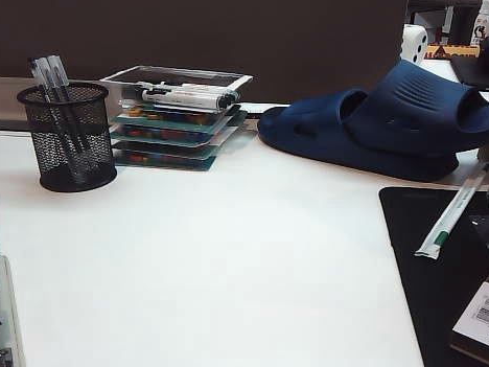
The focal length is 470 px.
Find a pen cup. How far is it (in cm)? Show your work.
Position in the image: (68, 130)
Opposite edges: (63, 101), (73, 192)
Size in the image = √((73 − 63)² + (192 − 101)²) = 92 px
True size ≈ 9.7 cm
Distance = focal length × true size ÷ size in the image = 470 × 9.7 ÷ 92 = 49.6 cm
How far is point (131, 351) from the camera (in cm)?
31.4
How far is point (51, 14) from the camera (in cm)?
71.9
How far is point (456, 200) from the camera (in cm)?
48.8
